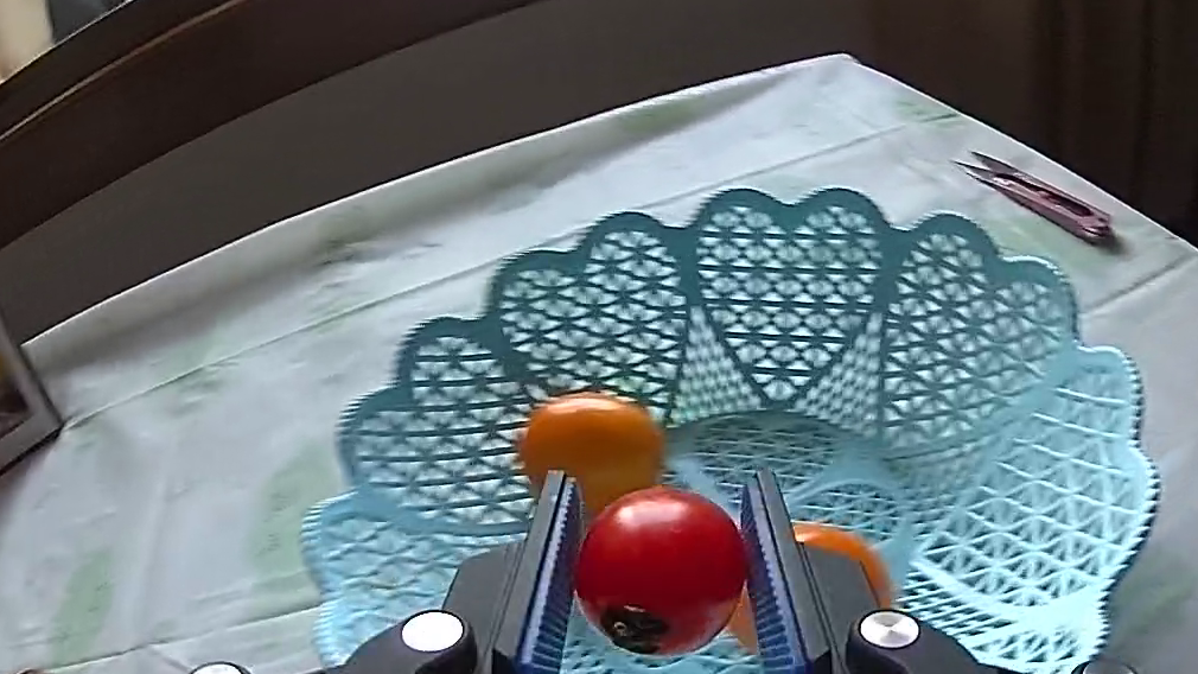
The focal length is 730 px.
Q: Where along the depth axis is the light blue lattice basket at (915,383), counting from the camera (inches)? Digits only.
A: 8.8
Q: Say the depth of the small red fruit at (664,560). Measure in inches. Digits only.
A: 4.0
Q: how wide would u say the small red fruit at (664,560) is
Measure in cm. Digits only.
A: 2.5
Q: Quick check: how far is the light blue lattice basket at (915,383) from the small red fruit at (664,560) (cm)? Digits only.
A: 14.6
